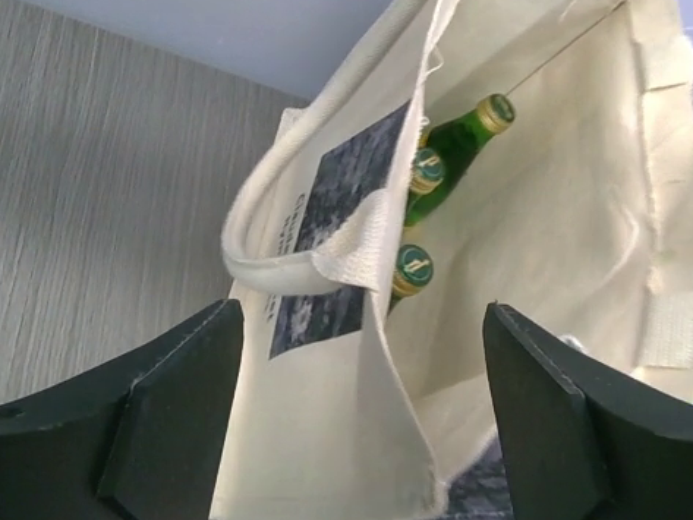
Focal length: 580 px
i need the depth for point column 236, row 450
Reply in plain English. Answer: The depth is 14.4 in.
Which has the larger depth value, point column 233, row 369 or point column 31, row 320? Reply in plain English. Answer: I'd go with point column 31, row 320.
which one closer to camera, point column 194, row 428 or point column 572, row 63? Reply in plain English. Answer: Point column 194, row 428, I think.
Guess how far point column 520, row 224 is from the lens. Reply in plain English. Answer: Around 15.8 in.
